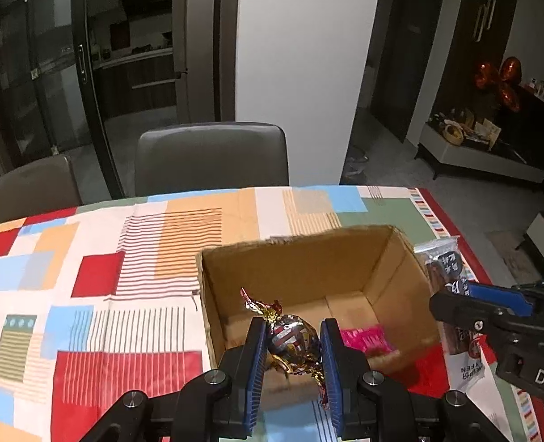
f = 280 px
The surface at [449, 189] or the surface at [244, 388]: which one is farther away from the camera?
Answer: The surface at [449, 189]
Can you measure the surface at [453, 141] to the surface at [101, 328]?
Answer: 2399 mm
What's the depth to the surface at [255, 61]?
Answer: 1073 mm
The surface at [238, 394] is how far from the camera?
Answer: 69 mm
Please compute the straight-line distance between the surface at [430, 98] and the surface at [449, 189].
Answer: 868 mm
